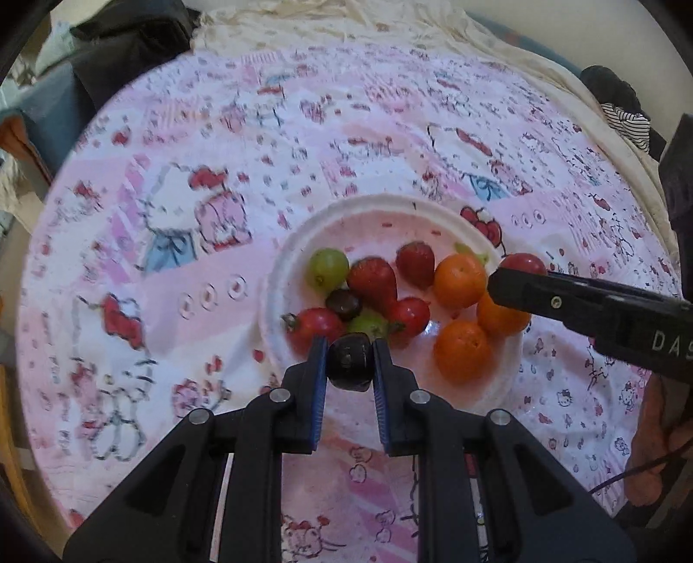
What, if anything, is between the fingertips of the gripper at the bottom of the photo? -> A dark, shiny, grape-like fruit
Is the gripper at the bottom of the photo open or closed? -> Mostly closed
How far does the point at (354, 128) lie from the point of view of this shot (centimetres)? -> 29.0
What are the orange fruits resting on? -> The orange fruits are on a white plate.
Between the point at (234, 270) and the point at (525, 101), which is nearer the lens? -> point at (234, 270)
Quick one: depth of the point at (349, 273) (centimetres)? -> 18.5
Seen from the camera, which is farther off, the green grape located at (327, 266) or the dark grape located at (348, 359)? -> green grape
